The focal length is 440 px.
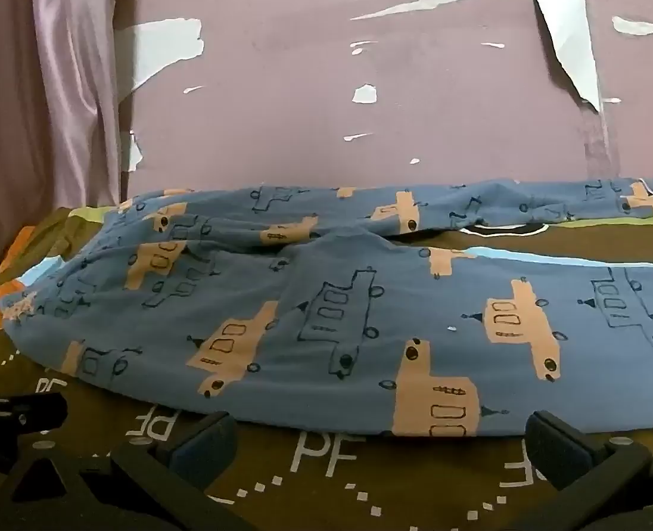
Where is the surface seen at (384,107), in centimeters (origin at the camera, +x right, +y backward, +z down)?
(6.4, -50.4, -18.8)

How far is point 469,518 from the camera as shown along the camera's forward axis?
147mm

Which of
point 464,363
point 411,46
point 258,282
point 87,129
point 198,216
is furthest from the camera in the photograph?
point 87,129

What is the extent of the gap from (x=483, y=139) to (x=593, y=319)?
315 millimetres

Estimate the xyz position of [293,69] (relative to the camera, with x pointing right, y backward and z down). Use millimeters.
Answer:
(-45, -505, -237)

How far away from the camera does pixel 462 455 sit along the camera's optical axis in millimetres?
176

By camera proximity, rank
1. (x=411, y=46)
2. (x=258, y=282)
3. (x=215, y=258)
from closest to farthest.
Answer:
(x=258, y=282)
(x=215, y=258)
(x=411, y=46)

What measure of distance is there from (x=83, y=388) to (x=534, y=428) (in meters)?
0.26

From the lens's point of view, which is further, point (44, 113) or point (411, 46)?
point (44, 113)

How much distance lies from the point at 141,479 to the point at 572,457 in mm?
92

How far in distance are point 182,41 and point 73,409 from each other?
1.529 ft

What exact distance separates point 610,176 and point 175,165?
0.57 metres

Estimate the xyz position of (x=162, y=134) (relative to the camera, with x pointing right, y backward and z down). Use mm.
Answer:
(-229, -571, -181)

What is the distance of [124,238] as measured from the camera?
15.51 inches

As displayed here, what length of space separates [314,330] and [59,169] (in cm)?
54.0

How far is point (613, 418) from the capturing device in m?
0.17

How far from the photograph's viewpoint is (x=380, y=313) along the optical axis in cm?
26.7

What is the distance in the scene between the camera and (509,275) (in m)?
0.30

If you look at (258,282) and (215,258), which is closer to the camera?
(258,282)

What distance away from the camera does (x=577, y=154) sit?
0.47 metres

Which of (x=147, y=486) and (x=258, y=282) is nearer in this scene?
(x=147, y=486)

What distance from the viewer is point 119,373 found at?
0.795ft

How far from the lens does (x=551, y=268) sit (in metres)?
0.30
